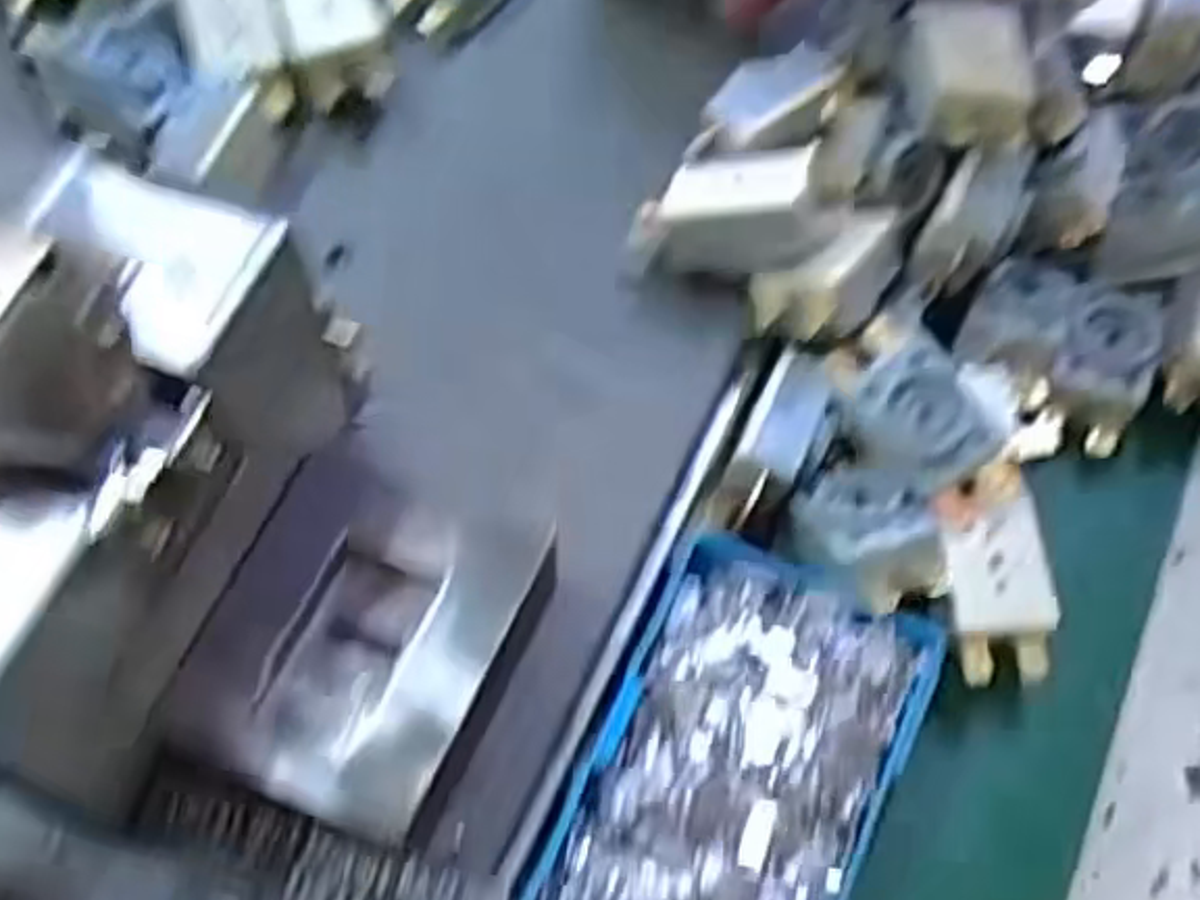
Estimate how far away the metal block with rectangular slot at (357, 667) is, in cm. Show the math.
Edges: (430, 501), (277, 804)
Real size: about 8.2 cm
Size in pixels = sqrt((430 - 277)^2 + (804 - 501)^2) = 339 px
Focal length: about 1160 px
Distance = focal length * real size / size in pixels = 1160 * 8.2 / 339 = 28.1 cm
